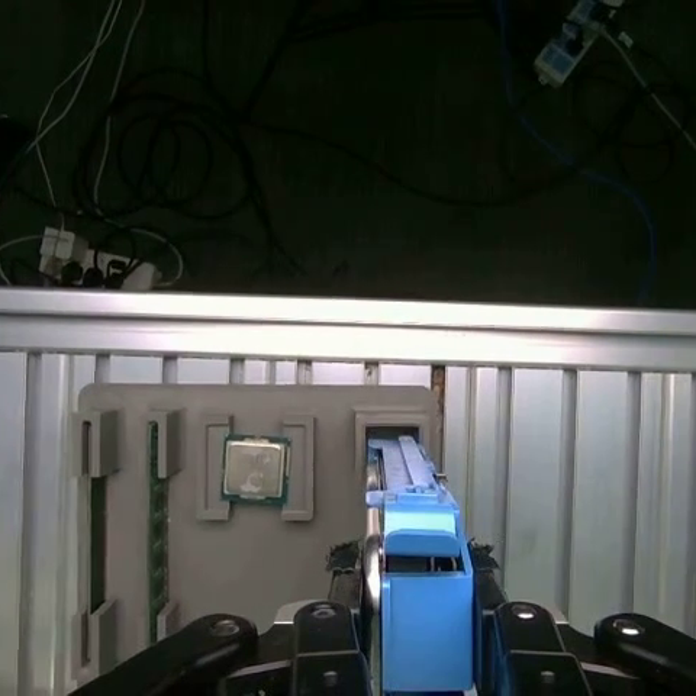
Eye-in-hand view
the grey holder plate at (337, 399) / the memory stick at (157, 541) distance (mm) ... 125
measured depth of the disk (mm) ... 128
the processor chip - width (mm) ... 35
